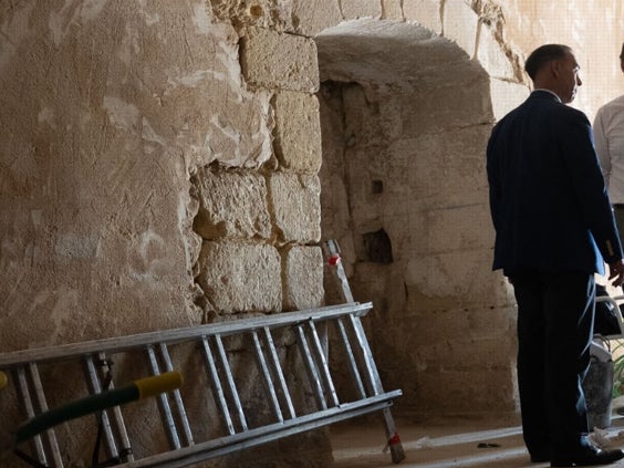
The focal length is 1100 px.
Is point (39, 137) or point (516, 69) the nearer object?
point (39, 137)

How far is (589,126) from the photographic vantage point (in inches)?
145

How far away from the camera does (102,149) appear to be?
3.62 m

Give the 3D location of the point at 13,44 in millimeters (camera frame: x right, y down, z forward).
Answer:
(-900, -576, 3412)

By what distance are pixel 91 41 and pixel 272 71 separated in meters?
0.82

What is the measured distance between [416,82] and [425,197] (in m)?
0.60

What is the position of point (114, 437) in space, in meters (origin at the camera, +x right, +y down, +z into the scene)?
(-0.59, 0.61, 3.43)

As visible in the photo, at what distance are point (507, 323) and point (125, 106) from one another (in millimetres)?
2487

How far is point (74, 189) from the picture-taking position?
3.53 m

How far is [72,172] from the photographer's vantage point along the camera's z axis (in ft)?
11.6

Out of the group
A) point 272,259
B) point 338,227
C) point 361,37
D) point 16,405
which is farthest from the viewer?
point 338,227

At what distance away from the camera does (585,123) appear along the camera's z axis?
149 inches

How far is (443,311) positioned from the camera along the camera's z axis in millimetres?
5653

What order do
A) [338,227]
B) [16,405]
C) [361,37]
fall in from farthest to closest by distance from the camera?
[338,227] → [361,37] → [16,405]

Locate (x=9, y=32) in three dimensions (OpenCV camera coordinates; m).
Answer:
(-0.91, -0.61, 3.41)

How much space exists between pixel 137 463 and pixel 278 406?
0.64 metres

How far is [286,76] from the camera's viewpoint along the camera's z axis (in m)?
4.27

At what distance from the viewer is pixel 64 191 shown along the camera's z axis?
3.51m

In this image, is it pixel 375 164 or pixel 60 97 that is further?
pixel 375 164

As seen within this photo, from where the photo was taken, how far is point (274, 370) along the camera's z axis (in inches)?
159

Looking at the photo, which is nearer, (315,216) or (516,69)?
(315,216)

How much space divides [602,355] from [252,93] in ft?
6.10

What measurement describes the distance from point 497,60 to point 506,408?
1741mm
